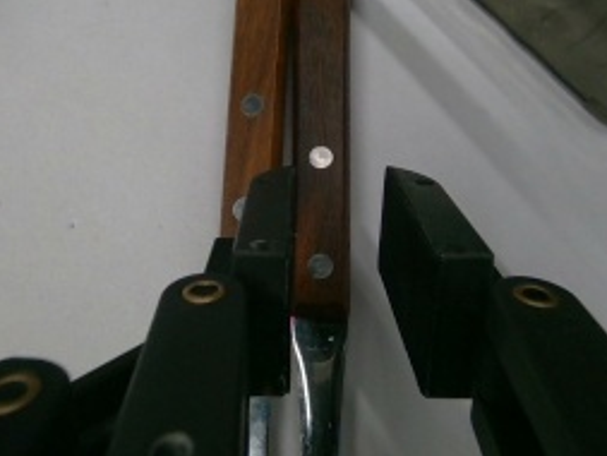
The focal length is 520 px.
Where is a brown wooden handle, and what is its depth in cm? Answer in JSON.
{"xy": [320, 13], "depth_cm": 14.4}
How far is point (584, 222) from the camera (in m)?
0.127
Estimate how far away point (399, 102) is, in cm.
14.3
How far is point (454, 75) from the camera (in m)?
0.145
